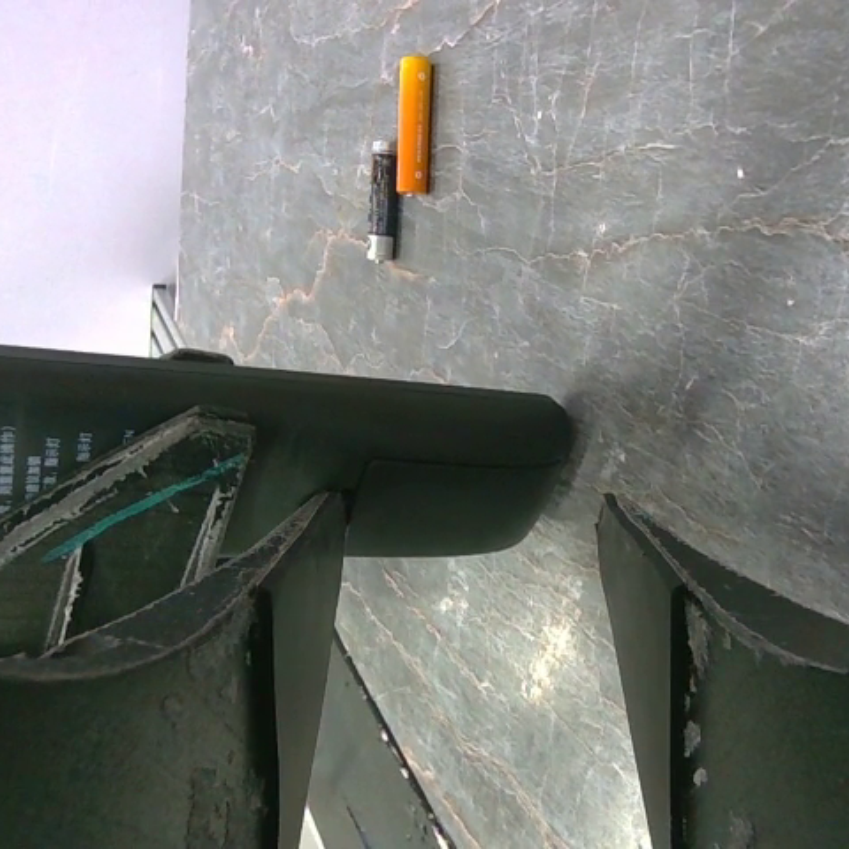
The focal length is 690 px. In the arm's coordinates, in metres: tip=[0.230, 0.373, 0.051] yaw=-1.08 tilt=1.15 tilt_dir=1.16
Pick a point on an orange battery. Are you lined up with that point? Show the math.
Orange battery: at (416, 71)
Going straight down, the gripper lands at: (615, 487)
Offset right in the image ≈ -0.078 m
Offset up in the image ≈ 0.127 m
Image right, in the arm's axes = (cos(yaw), sin(yaw)) = (cos(-1.08), sin(-1.08)) = (0.471, -0.882)
Image up, in the arm's axes = (-sin(yaw), cos(yaw)) = (0.882, 0.471)
Move = offset right × image right + offset up × image up = -0.078 × (0.471, -0.882) + 0.127 × (0.882, 0.471) = (0.075, 0.129) m
Goal = tip + move = (0.230, 0.373) + (0.075, 0.129) = (0.305, 0.502) m
Length of the move = √(0.075² + 0.129²) = 0.149 m
Lined up (within 0.02 m)? 0.149 ≥ 0.02, so no
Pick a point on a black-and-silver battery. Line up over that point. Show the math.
Black-and-silver battery: at (384, 195)
Going straight down, the gripper lands at: (615, 487)
Offset right in the image ≈ -0.106 m
Offset up in the image ≈ 0.093 m
Image right, in the arm's axes = (cos(yaw), sin(yaw)) = (cos(-1.08), sin(-1.08)) = (0.471, -0.882)
Image up, in the arm's axes = (-sin(yaw), cos(yaw)) = (0.882, 0.471)
Move = offset right × image right + offset up × image up = -0.106 × (0.471, -0.882) + 0.093 × (0.882, 0.471) = (0.032, 0.137) m
Goal = tip + move = (0.230, 0.373) + (0.032, 0.137) = (0.262, 0.510) m
Length of the move = √(0.032² + 0.137²) = 0.141 m
Lined up before the move (within 0.02 m)? 0.141 ≥ 0.02, so no
